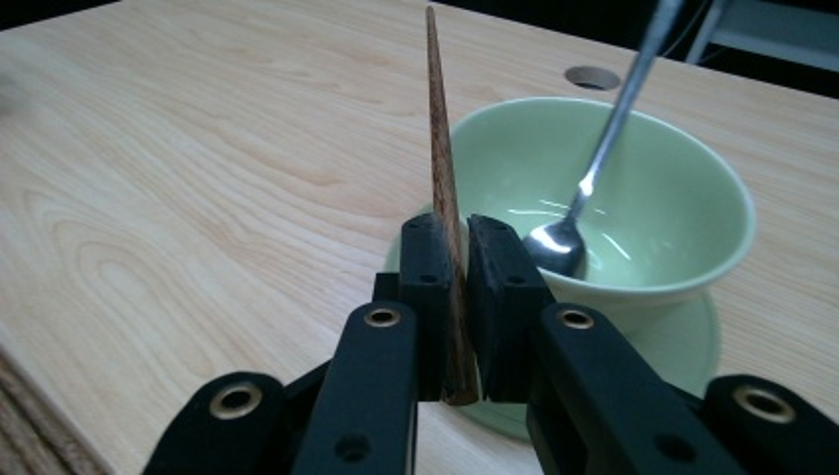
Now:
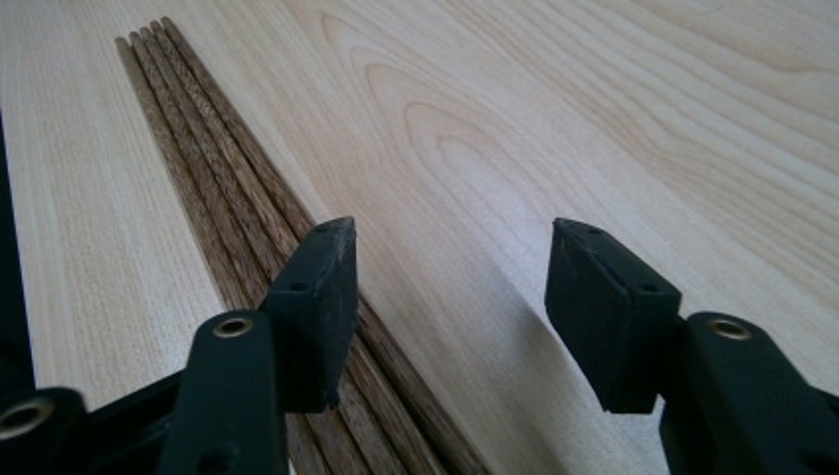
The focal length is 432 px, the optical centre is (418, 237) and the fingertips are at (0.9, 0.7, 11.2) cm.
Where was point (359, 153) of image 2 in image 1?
[37, 283]
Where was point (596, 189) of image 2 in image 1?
[195, 272]
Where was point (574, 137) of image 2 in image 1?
[189, 244]
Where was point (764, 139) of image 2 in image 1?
[298, 225]
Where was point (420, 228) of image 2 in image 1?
[73, 321]
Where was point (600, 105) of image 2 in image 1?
[211, 222]
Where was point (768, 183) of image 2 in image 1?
[292, 248]
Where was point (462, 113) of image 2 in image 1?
[119, 243]
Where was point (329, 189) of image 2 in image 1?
[8, 310]
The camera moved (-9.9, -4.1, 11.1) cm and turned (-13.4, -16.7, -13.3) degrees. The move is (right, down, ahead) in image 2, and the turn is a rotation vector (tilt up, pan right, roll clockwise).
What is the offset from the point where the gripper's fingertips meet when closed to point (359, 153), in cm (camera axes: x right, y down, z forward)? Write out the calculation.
In image 1: (37, 283)
Lens distortion: small
With the camera's turn undone = (37, 283) rotated by (13.4, 16.7, 13.3) degrees = (223, 120)
Parallax in x = 223 - 359 = -136 px
Pixels from centre = 223 - 418 = -195 px
Depth = (focal length * move right - pixels from centre * move ahead) / parallax = (432 * (-9.9) - (-195) * 11.1) / (-136) = (-4276.8 - (-2164.5)) / (-136) = -2112.3 / (-136) = 15.5 cm
Right of the camera = (x - centre x) * depth / focal length = (359 - 418) * 15.5 / 432 = -2.1 cm
Down from the camera = (y - centre y) * depth / focal length = (153 - 237) * 15.5 / 432 = -3.0 cm
Offset = (right, down, depth) - fingertips = (-2.1, -3.0, 15.5) - (0.9, 0.7, 11.2) = (-3.0, -3.7, 4.3) cm
If I closed now, would that point be between the fingertips? no
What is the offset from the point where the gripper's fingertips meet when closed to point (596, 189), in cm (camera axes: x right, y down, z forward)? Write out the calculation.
In image 1: (195, 272)
Lens distortion: small
With the camera's turn undone = (195, 272) rotated by (13.4, 16.7, 13.3) degrees = (343, 137)
Parallax in x = 343 - 596 = -253 px
Pixels from centre = 343 - 418 = -75 px
Depth = (focal length * move right - pixels from centre * move ahead) / parallax = (432 * (-9.9) - (-75) * 11.1) / (-253) = (-4276.8 - (-832.5)) / (-253) = -3444.3 / (-253) = 13.6 cm
Right of the camera = (x - centre x) * depth / focal length = (596 - 418) * 13.6 / 432 = 5.6 cm
Down from the camera = (y - centre y) * depth / focal length = (189 - 237) * 13.6 / 432 = -1.5 cm
Offset = (right, down, depth) - fingertips = (5.6, -1.5, 13.6) - (0.9, 0.7, 11.2) = (4.7, -2.2, 2.4) cm
If I closed now, would that point be between the fingertips? no
